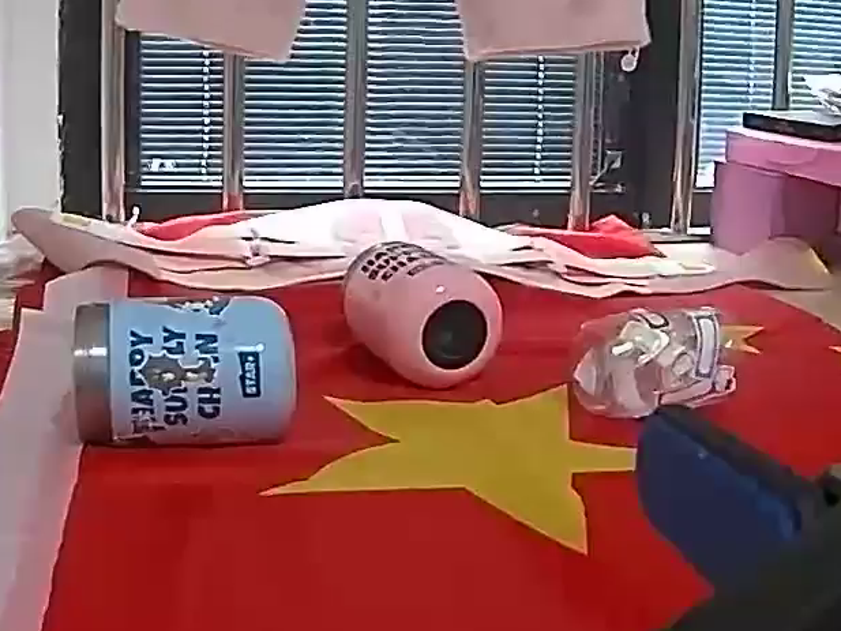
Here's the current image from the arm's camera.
With the origin at the blue printed cup at 183,370 and x increasing to the left in the image, is the pink cup at 421,312's x coordinate positive or negative? negative
If you widened the canvas to add room next to the blue printed cup at 183,370 on the side away from the pink cup at 421,312, which edge would you extend, left or right? left
